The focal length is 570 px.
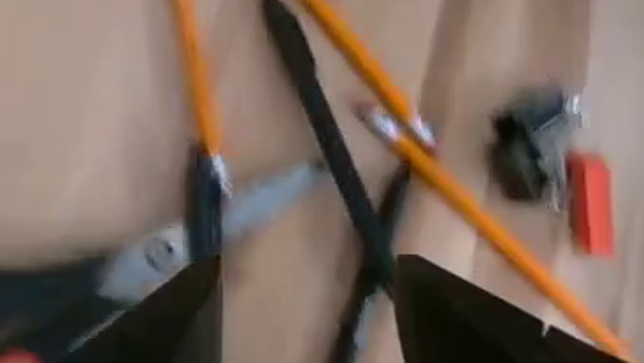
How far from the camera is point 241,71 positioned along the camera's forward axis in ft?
0.76

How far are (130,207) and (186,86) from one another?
0.05m

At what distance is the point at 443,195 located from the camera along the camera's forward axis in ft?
0.85

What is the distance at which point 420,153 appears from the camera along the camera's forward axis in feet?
0.83

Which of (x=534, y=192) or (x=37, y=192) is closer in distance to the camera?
(x=37, y=192)

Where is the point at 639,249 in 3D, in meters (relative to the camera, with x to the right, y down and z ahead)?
(0.153, 0.033, 0.295)

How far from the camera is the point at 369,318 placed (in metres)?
0.24

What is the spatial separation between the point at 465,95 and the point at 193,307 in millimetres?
214

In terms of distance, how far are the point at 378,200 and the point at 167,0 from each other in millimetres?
119

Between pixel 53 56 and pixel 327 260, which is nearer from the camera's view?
pixel 53 56

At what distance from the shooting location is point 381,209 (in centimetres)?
24.6

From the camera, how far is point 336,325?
23.4cm

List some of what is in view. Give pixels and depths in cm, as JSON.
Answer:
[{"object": "red-handled scissors", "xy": [27, 302], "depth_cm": 18.5}]

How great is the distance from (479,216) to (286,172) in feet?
0.30

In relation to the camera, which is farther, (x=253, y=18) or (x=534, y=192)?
(x=534, y=192)

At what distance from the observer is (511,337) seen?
0.07 m

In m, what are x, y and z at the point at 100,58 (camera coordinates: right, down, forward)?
(-0.085, -0.047, 0.211)

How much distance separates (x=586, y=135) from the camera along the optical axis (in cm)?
29.0
